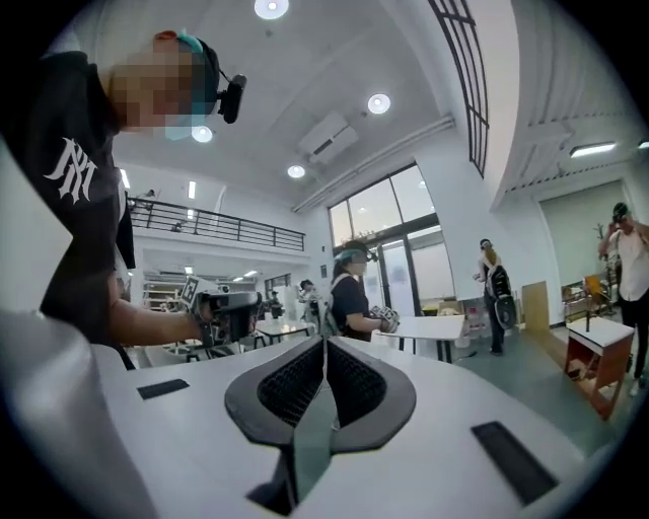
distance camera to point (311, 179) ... 5.36 meters.
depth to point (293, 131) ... 3.47 meters.
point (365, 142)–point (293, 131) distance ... 2.13 meters.
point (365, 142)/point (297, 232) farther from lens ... Point (297, 232).
